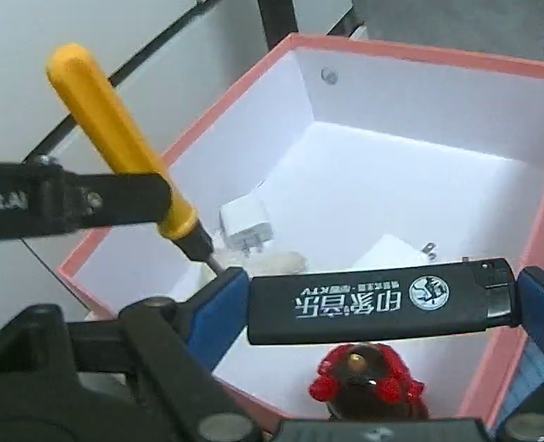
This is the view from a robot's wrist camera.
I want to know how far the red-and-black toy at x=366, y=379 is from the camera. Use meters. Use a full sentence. From the viewpoint of this photo, the red-and-black toy at x=366, y=379 is 0.293 m away.
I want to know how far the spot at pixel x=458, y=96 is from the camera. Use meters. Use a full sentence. From the viewpoint of this photo, the spot at pixel x=458, y=96 is 0.456 m away.
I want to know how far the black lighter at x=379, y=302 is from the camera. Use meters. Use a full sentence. From the viewpoint of this photo, the black lighter at x=379, y=302 is 0.137 m away.
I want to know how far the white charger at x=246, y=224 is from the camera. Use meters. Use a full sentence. From the viewpoint of this photo, the white charger at x=246, y=224 is 0.487 m away.
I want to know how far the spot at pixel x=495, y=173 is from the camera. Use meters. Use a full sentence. From the viewpoint of this photo, the spot at pixel x=495, y=173 is 0.469 m away.
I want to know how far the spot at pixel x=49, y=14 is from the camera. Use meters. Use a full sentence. From the viewpoint of this photo, the spot at pixel x=49, y=14 is 0.484 m away.
